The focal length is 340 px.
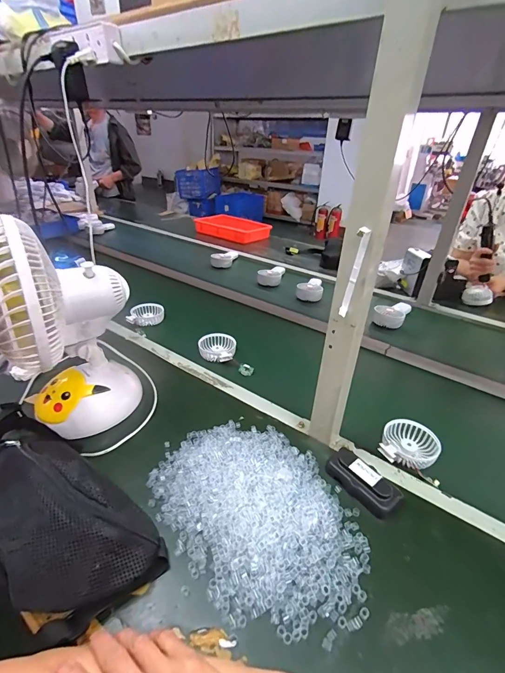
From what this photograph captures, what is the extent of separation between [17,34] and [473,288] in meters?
1.43

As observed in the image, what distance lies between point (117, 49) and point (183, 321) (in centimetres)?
74.9

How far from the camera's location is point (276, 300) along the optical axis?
116.9 cm

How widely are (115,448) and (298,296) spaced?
76.1cm

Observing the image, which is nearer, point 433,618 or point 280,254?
point 433,618

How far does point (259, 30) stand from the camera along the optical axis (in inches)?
17.05

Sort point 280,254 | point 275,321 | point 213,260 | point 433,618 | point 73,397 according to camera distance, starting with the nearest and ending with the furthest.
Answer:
point 433,618 → point 73,397 → point 275,321 → point 213,260 → point 280,254

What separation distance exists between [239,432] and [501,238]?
1.27m

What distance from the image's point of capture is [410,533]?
442 mm

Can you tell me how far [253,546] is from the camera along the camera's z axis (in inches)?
15.87

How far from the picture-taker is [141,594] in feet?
1.24

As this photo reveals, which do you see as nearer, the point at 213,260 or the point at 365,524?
the point at 365,524

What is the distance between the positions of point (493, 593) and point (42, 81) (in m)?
1.19

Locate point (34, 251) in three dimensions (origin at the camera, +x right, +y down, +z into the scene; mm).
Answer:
(-267, -104, 412)

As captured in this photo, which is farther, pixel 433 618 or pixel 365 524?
pixel 365 524

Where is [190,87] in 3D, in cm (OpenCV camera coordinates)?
(-24.6, -98.8, 133.3)

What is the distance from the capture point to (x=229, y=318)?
1.15 m

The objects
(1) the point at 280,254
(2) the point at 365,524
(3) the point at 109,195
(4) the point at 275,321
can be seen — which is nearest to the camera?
(2) the point at 365,524

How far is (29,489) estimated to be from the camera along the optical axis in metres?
0.40

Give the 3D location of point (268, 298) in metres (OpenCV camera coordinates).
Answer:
(0.057, -0.134, 1.189)

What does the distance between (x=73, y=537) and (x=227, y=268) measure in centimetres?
112.8

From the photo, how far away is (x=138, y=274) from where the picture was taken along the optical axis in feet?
4.17

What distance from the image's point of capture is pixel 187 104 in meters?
1.39
